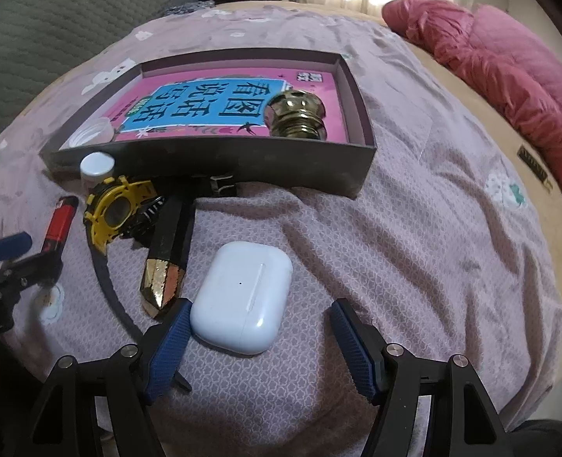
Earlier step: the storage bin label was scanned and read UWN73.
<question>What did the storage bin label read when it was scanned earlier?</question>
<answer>The storage bin label read UWN73.</answer>
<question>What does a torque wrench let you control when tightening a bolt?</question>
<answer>The amount of torque applied</answer>
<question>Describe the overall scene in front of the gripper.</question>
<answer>Black gripper fingers reach over a wrinkled, greyish cloth where several small items are lying. Behind them is a dark-rimmed box with a pink and blue printed panel and a shiny metallic object in it. A pinkish-red fabric is bunched up in the upper right corner.</answer>
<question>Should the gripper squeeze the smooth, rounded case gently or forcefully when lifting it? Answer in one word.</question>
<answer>Gently</answer>
<question>Measure the straight-line distance from the white earbud case at pixel x=244, y=297 to point x=138, y=296. Roughly is fine. Spell it out.</question>
<answer>six centimetres</answer>
<question>Relative to the camera, is point x=418, y=62 nearer than the white earbud case at pixel x=244, y=297?</question>
<answer>no</answer>
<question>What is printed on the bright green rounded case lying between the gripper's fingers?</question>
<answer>The rounded case between the fingers is white, not bright green, and no printing is visible on it.</answer>
<question>i need the depth for point x=156, y=360
Roughly is fine. Spell it out.</question>
<answer>seven centimetres</answer>
